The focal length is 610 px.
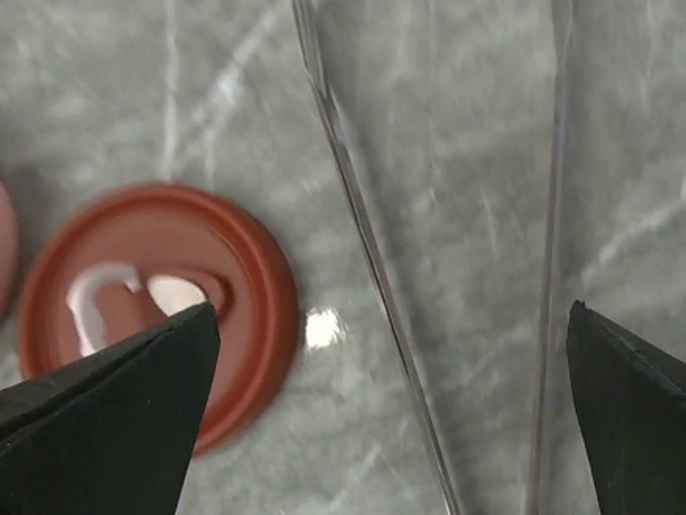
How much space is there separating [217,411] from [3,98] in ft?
0.608

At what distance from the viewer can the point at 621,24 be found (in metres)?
0.245

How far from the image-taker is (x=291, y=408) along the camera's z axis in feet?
0.837

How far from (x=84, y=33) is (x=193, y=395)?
22.9 centimetres

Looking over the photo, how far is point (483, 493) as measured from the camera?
0.234m

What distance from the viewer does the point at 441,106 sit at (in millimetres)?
258

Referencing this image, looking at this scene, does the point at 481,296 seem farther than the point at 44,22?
No

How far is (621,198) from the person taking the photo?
0.775ft

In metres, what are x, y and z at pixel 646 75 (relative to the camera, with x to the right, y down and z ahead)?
(0.126, -0.076, 0.240)

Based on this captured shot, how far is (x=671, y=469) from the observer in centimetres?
8.5

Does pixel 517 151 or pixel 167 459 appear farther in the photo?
pixel 517 151

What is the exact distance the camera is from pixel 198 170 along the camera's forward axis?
0.278 metres

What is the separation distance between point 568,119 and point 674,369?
0.171m

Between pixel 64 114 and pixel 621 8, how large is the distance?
0.255m

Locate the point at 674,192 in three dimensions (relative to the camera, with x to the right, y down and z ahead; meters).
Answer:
(0.133, -0.026, 0.232)

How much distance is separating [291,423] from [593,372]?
6.17 inches

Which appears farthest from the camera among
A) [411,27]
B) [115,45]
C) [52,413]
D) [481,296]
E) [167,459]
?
[115,45]

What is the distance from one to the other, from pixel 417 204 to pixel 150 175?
0.121 m

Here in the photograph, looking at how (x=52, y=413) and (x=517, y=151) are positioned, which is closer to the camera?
(x=52, y=413)

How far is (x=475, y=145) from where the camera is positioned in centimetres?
25.2

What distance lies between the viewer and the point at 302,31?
0.906ft

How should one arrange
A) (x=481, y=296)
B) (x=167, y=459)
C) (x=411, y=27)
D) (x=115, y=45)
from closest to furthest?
(x=167, y=459) < (x=481, y=296) < (x=411, y=27) < (x=115, y=45)

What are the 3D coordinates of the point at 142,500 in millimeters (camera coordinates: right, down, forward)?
(-36, 44, 116)
